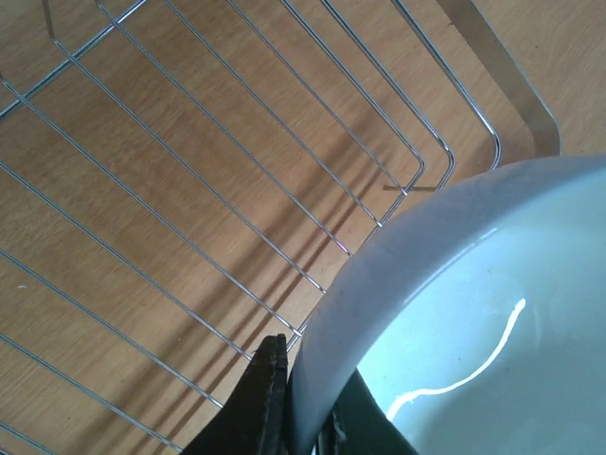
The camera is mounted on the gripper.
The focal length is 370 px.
<question>Tell me if the spot at pixel (587, 337) is beyond 300 millimetres from the camera. (yes/no)</question>
<answer>No.</answer>
<question>What distance is the spot at pixel (61, 166) from the camera at?</question>
<answer>~206 millimetres.</answer>
<question>I want to know how far the spot at pixel (442, 231) is from the camera.</question>
<answer>~61 millimetres.</answer>
<question>Compute the depth of the spot at pixel (436, 363) in camera coordinates.</question>
<answer>~112 millimetres.</answer>
<question>How far back from the lens is the spot at pixel (288, 251)?</question>
<answer>~255 millimetres.</answer>
<question>What distance is the spot at pixel (249, 368) from the camera at?</question>
<answer>~74 millimetres.</answer>
<question>I'd like the distance from the camera to the spot at pixel (315, 51).</question>
<answer>~264 millimetres.</answer>
<question>How far do you reckon the spot at pixel (587, 337) is from the spot at pixel (249, 368)?</question>
<answer>~103 millimetres.</answer>
